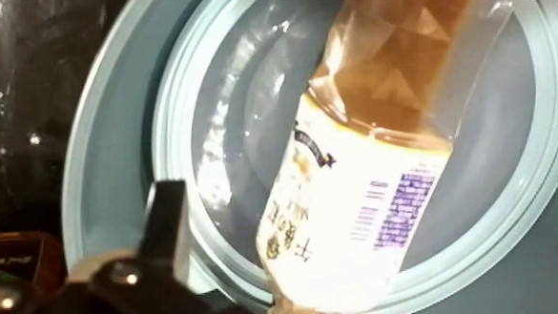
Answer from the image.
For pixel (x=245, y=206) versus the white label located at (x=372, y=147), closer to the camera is the white label located at (x=372, y=147).
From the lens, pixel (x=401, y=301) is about 14.9 inches away.
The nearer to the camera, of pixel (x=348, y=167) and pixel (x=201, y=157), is pixel (x=348, y=167).
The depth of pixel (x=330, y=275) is 12.2 inches.
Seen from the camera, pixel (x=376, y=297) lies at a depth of 13.0 inches.
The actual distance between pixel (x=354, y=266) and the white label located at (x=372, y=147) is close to 2.2 inches.
